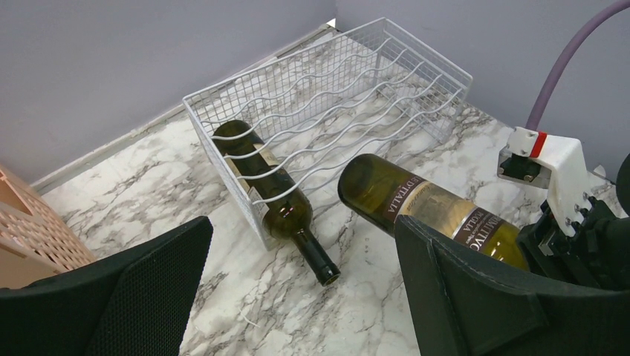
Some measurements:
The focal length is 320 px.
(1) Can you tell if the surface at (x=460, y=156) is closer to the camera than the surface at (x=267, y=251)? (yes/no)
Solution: no
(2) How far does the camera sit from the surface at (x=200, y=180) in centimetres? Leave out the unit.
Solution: 54.6
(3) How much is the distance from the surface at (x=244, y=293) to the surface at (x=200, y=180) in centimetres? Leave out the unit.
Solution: 21.2
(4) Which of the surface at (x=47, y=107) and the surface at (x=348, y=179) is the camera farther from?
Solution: surface at (x=47, y=107)
